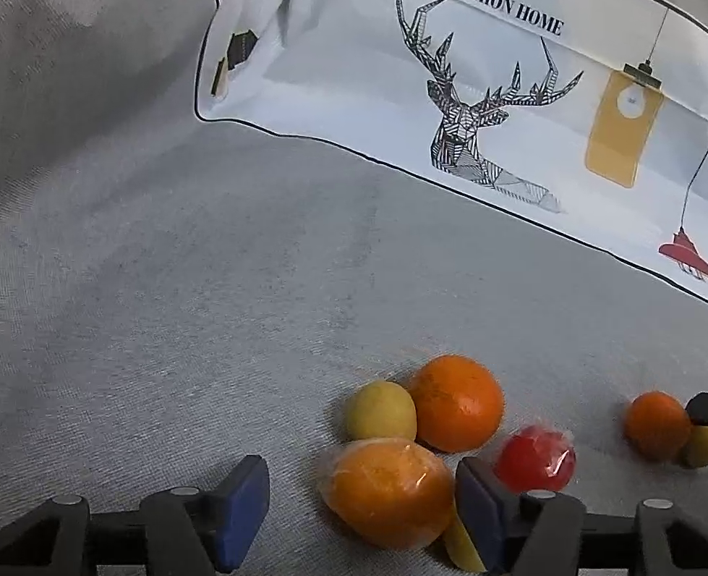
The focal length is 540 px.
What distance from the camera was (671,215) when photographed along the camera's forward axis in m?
0.484

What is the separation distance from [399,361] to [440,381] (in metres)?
0.040

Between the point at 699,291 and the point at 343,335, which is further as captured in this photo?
the point at 699,291

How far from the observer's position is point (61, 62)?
0.180 metres

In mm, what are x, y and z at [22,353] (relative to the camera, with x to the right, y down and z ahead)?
(-125, 22, 174)

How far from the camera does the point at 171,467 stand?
16.2 cm

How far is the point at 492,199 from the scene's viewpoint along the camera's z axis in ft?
1.333

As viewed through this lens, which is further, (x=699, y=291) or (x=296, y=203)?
(x=699, y=291)

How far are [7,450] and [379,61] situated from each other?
0.421m

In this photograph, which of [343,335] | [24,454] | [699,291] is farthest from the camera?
[699,291]

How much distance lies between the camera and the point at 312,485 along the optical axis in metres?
0.174

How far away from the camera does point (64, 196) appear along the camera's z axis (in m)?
0.235

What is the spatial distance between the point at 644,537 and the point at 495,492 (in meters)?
0.038

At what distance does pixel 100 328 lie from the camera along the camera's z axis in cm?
19.8

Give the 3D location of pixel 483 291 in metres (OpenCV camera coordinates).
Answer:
(0.074, 0.002, 0.304)

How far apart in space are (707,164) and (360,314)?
0.447 metres

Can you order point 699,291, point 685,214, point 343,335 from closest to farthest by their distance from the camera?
point 343,335 < point 699,291 < point 685,214

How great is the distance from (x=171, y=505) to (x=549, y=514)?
0.071 meters

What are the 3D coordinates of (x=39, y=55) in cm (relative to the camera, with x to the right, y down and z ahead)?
(-11.7, -8.9, 16.3)

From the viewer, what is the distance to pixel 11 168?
191 millimetres

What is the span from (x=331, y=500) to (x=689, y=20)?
544 millimetres

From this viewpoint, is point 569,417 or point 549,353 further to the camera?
point 549,353

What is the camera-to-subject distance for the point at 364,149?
40.6 centimetres
